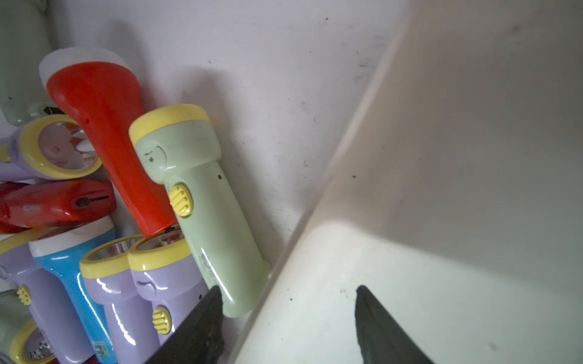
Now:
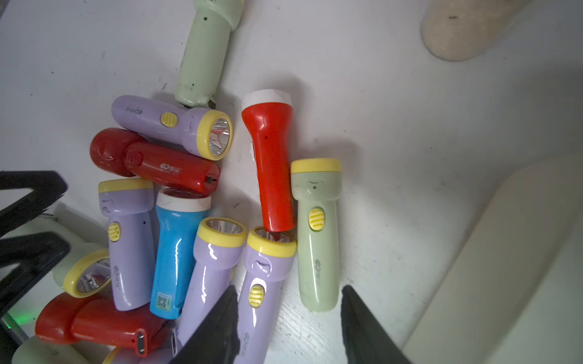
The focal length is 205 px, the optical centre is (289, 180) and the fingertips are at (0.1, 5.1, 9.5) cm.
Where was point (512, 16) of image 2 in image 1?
out of view
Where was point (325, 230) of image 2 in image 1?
[199, 210]
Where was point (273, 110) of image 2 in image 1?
[67, 79]
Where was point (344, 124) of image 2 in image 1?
[205, 52]
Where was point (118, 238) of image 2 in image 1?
[30, 301]
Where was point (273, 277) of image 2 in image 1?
[171, 291]
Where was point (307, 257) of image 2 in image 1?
[195, 254]
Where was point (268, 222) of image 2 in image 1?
[142, 226]
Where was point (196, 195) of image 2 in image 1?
[76, 225]
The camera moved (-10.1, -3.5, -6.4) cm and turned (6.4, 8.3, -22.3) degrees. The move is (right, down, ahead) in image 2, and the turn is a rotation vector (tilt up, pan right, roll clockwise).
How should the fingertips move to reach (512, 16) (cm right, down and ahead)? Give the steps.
In image 1: out of view, so can't triangulate
Depth ≈ 14.8 cm
Right of the camera ≈ 16.1 cm
Down from the camera ≈ -11.1 cm
Offset = (right, down, depth) - fingertips = (16.1, -11.1, 14.8) - (0.1, 5.1, 9.5) = (16.0, -16.2, 5.3) cm
Between the fingers? no
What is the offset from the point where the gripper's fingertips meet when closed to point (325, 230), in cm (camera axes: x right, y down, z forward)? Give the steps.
In image 1: (199, 210)
Lens distortion: small
Corrected for the turn = (199, 210) rotated by (-6.4, -8.3, 22.3) degrees = (150, 190)
Disparity in x = 150 - 325 = -175 px
Pixels from centre = 150 - 289 = -139 px
Depth = (focal length × move right - pixels from centre × move ahead) / disparity = (205 × (-10.1) - (-139) × (-6.4)) / (-175) = (-2070.5 - 889.6) / (-175) = -2960.1 / (-175) = 16.9 cm
Right of the camera ≈ 3.0 cm
Down from the camera ≈ 3.9 cm
Offset = (right, down, depth) - fingertips = (3.0, 3.9, 16.9) - (0.1, 5.1, 9.5) = (2.9, -1.2, 7.4) cm
Between the fingers? no
